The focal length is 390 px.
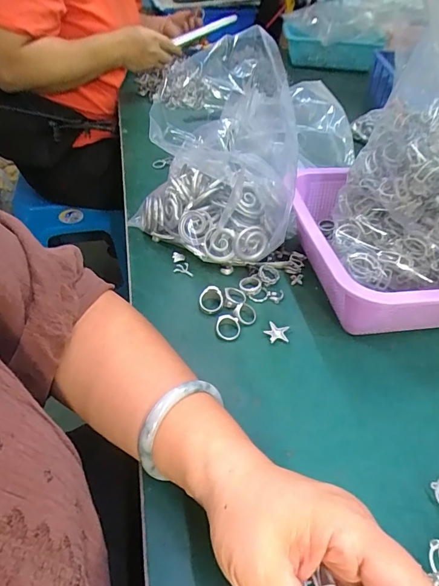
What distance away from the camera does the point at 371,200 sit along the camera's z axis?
372mm

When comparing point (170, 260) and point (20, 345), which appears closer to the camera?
point (20, 345)

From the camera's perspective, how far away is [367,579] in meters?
0.164

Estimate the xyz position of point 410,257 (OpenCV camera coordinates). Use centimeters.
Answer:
(17.1, -3.2, 35.3)

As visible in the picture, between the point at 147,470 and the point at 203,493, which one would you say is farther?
the point at 147,470

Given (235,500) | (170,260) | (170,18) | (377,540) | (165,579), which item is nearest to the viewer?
(377,540)

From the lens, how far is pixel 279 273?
0.437 meters

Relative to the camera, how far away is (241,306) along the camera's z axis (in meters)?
0.387

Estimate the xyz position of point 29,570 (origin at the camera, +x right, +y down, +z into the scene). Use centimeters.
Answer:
(-8.1, 11.7, 16.7)

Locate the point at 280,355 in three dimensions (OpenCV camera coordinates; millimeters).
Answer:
(56, 58, 364)

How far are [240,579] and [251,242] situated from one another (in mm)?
306

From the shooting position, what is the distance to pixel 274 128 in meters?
0.568

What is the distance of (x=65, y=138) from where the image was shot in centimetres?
76.8

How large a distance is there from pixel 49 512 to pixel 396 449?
0.813 ft

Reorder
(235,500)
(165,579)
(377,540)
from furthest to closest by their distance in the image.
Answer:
(165,579) > (235,500) > (377,540)

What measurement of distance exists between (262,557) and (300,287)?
293 mm

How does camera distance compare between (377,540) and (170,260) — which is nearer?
(377,540)

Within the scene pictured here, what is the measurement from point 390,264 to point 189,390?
21.5 cm

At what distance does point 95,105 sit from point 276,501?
32.31 inches

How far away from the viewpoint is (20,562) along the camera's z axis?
0.165 m

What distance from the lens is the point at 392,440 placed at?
0.309 metres

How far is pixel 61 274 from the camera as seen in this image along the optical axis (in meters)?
0.276

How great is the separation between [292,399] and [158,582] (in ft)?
0.529
